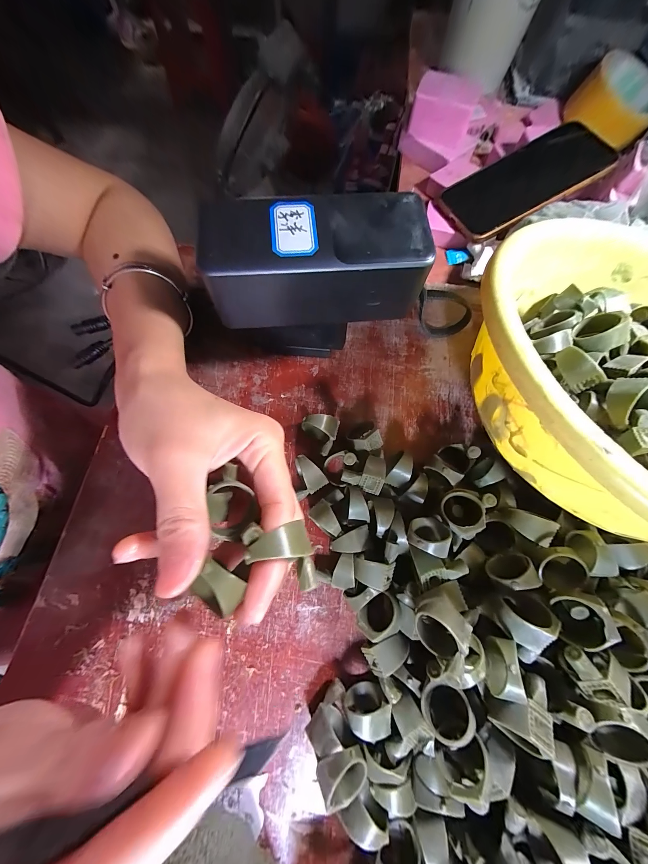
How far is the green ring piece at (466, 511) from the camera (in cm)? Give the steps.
Edges: (463, 489), (463, 539)
Physical size ≈ 3.2 cm
Apparent size = 539 − 489 = 50 px
Focal length ≈ 280 px
Depth = focal length × physical size / apparent size = 280 × 3.2 / 50 = 17.9 cm
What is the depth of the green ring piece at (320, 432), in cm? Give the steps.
Edges: (322, 414), (322, 456)
Physical size ≈ 3.2 cm
Apparent size = 456 − 414 = 42 px
Depth = focal length × physical size / apparent size = 280 × 3.2 / 42 = 21.3 cm
